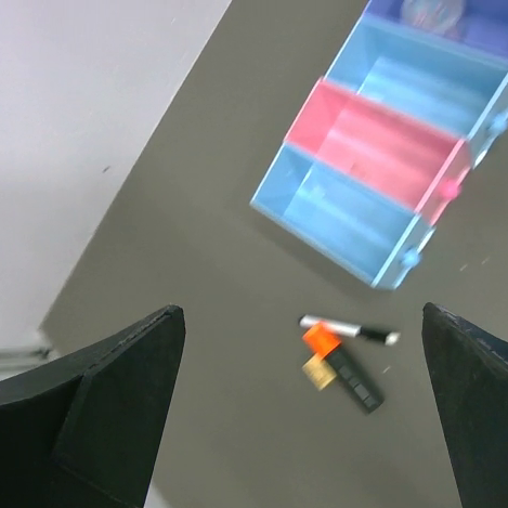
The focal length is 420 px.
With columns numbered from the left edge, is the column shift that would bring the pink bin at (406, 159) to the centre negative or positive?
negative
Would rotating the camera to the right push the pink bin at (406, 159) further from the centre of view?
no
